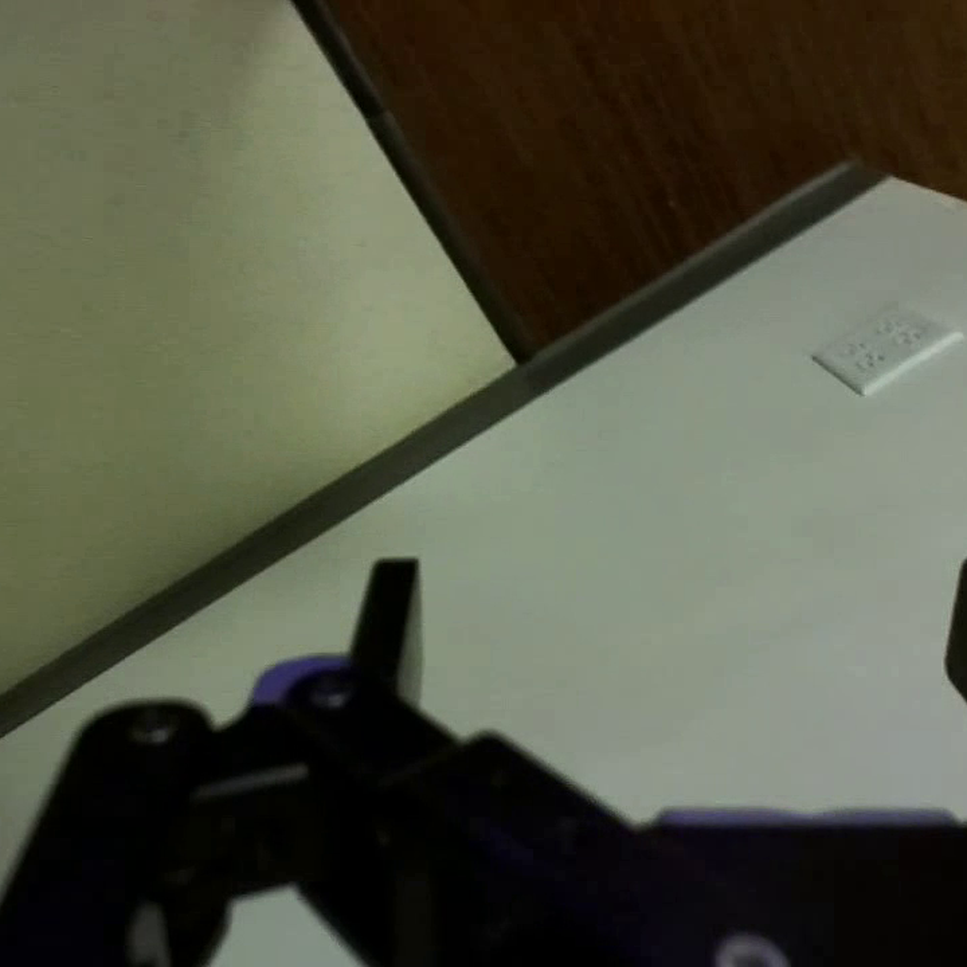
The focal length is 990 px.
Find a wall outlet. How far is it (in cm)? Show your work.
Pixel: (887, 348)
Edge pixels: (835, 378), (931, 319)
Span in pixels = √((931 - 835)² + (378 - 319)²) = 113 px
Actual span ≈ 12.1 cm
Depth = focal length × actual span / span in pixels = 990 × 12.1 / 113 = 106.0 cm
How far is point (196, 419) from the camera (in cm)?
144.3
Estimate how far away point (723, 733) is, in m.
0.796
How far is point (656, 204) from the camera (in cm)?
147.2
